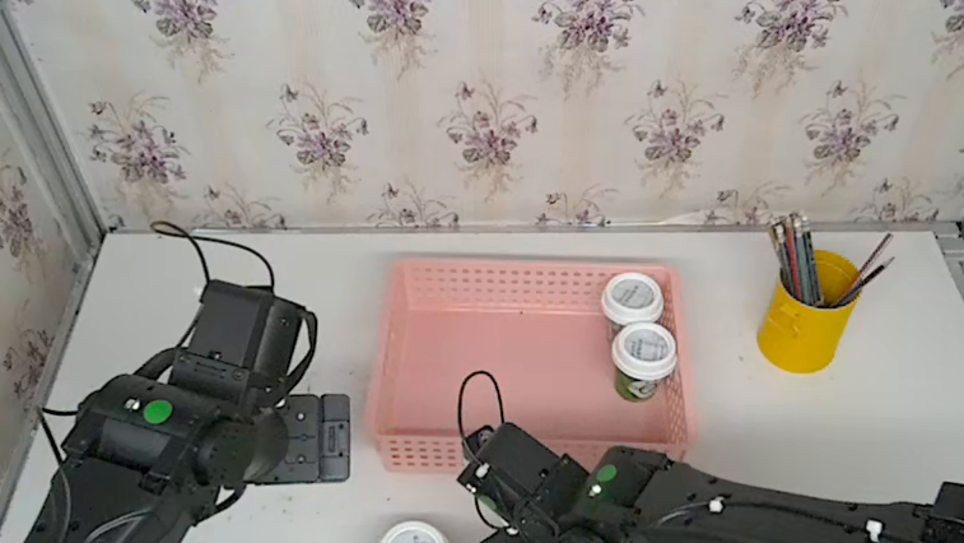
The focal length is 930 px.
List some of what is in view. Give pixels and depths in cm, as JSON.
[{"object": "pencils in cup", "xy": [797, 253], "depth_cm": 101.0}, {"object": "yellow pencil cup", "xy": [791, 335], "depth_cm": 103.2}]
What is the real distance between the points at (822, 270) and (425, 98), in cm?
50.5
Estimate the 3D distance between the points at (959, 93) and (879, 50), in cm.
12.3
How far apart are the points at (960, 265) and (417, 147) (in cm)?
73.1
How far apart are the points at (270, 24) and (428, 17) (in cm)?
17.8
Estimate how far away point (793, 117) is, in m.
1.156
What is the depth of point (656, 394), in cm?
106.0
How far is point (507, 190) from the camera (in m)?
1.229
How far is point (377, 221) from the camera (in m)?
1.257
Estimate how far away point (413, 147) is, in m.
1.172
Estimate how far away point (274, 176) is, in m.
1.199
